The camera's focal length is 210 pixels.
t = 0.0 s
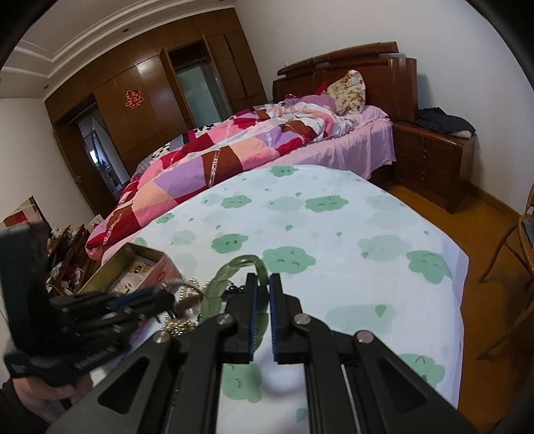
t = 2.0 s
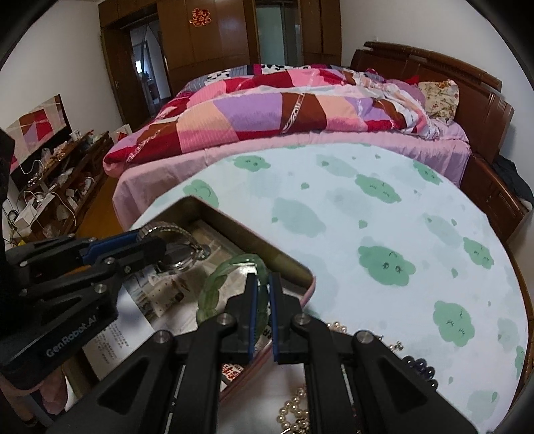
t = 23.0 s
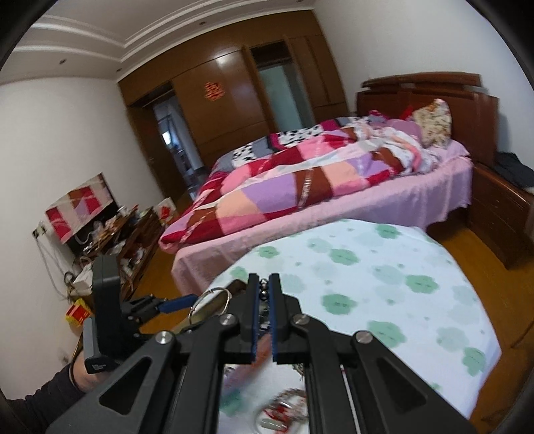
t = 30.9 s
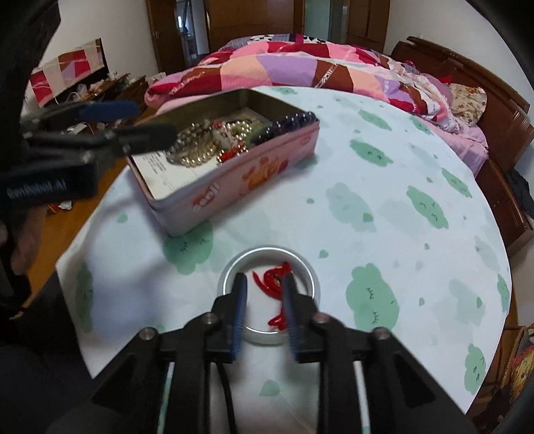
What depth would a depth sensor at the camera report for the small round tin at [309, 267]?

146mm

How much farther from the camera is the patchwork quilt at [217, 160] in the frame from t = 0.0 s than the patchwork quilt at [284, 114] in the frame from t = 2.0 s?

260mm

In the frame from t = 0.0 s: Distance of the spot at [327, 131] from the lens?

1016mm

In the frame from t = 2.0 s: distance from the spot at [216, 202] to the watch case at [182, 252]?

107mm

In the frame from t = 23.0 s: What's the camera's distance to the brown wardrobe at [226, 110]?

2818mm

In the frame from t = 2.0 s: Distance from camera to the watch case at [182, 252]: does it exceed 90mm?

yes

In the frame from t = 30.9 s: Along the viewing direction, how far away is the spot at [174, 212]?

144mm

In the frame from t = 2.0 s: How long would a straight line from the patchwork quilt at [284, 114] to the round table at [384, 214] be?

602mm

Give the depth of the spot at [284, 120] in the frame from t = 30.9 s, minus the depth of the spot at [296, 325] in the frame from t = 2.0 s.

106mm

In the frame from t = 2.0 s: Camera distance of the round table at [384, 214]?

216mm

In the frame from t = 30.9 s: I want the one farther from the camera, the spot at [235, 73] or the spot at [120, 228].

the spot at [235, 73]

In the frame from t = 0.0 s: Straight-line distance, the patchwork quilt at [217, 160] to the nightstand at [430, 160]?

1233mm

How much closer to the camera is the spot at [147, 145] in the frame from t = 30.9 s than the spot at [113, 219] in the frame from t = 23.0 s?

1609mm

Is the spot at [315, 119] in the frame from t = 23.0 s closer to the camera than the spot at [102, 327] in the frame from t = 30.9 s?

no

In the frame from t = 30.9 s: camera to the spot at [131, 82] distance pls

1360mm

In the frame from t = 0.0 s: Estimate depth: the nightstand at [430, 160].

861mm

